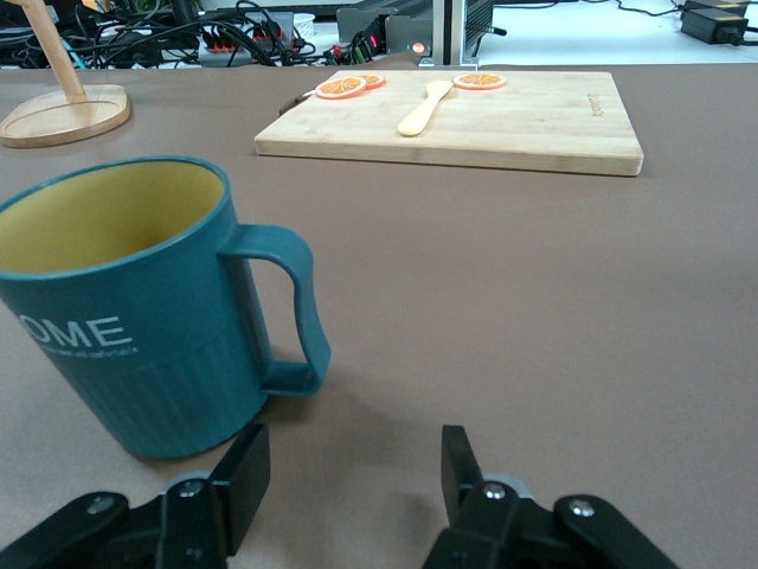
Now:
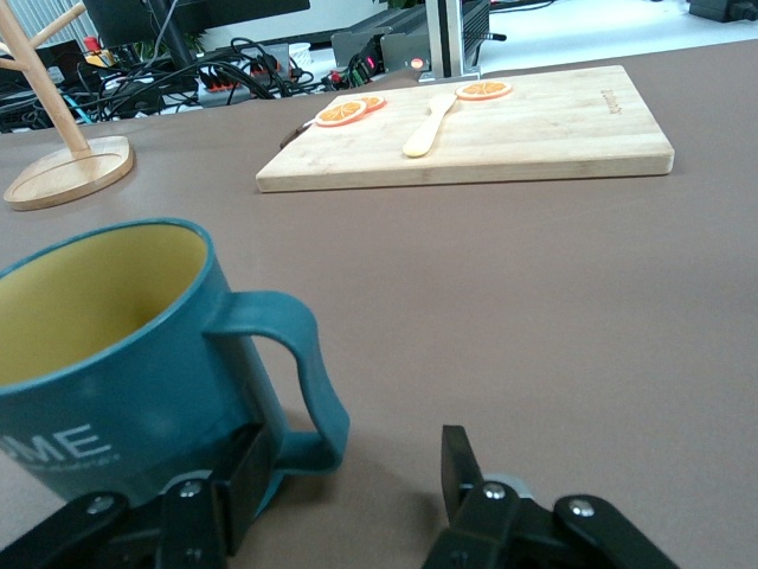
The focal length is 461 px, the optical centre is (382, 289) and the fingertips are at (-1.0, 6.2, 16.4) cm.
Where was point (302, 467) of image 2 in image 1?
[285, 389]
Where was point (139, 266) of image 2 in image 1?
[154, 197]
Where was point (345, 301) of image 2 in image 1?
[332, 259]
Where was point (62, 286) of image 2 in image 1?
[81, 208]
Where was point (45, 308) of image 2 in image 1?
[67, 225]
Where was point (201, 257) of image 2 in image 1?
[218, 192]
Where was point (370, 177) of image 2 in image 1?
[364, 150]
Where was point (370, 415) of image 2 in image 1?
[347, 355]
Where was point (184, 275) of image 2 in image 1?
[200, 206]
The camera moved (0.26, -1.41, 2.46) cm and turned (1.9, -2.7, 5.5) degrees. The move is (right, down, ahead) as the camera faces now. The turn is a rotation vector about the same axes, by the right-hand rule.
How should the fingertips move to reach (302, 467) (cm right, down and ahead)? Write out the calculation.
Match in image 1: (285, 389)
Lens distortion: small
With the camera's turn undone = (285, 389) rotated by (-1.9, 2.7, -5.5) degrees = (317, 412)
Parallax in y = 412 − 467 = -55 px
Pixels from centre = 412 − 289 = 123 px
Depth = (focal length × move down − pixels from centre × move ahead) ÷ parallax = (461 × (-1.41) − 123 × 2.46) ÷ (-55) = (-650.01 − 302.58) ÷ (-55) = -952.59 ÷ (-55) = 17.3 cm
Right of the camera = (x − centre x) × depth ÷ focal length = (302 − 382) × 17.3 ÷ 461 = -3.0 cm
Down from the camera = (y − centre y) × depth ÷ focal length = (467 − 289) × 17.3 ÷ 461 = 6.7 cm
From the fingertips = (right, down, depth) − fingertips = (-3.0, 6.7, 17.3) − (-1.0, 6.2, 16.4) = (-2.0, 0.5, 0.9) cm
Would closing now pinch that exact spot? maybe
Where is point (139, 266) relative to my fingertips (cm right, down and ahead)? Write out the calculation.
Match in image 1: (154, 197)
Lens distortion: small
With the camera's turn undone = (154, 197) rotated by (-1.9, 2.7, -5.5) degrees = (175, 235)
Parallax in x = 175 − 139 = 36 px
Pixels from centre = 175 − 382 = -207 px
Depth = (focal length × move right − pixels from centre × move ahead) ÷ parallax = (461 × 0.26 − (-207) × 2.46) ÷ 36 = (119.86 − (-509.22)) ÷ 36 = 629.08 ÷ 36 = 17.5 cm
Right of the camera = (x − centre x) × depth ÷ focal length = (139 − 382) × 17.5 ÷ 461 = -9.2 cm
Down from the camera = (y − centre y) × depth ÷ focal length = (266 − 289) × 17.5 ÷ 461 = -0.9 cm
From the fingertips = (right, down, depth) − fingertips = (-9.2, -0.9, 17.5) − (-1.0, 6.2, 16.4) = (-8.2, -7.1, 1.1) cm
Would closing now pinch that exact spot? no
